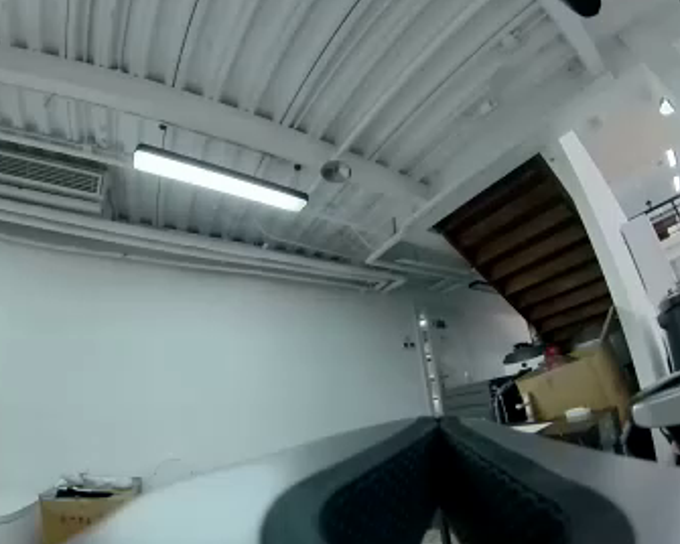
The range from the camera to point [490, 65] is 157.4 centimeters.
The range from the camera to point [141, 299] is 273.2 centimeters.
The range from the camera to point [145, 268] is 284.3 centimeters.
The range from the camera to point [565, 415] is 130.9 centimeters.
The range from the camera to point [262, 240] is 340.0 centimeters.
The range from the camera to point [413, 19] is 137.4 centimeters.
